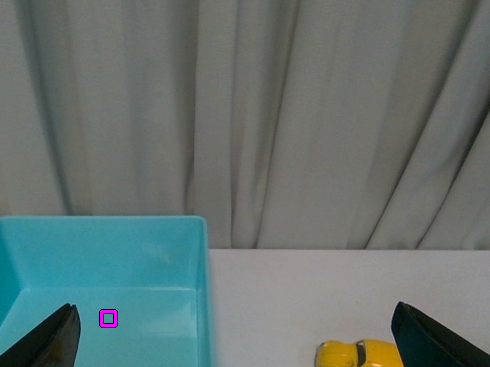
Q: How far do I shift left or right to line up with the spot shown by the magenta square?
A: Left by 10.6 cm.
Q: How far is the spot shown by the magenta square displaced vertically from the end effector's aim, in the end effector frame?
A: Down by 24.4 cm.
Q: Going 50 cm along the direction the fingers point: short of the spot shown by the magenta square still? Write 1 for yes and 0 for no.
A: 0
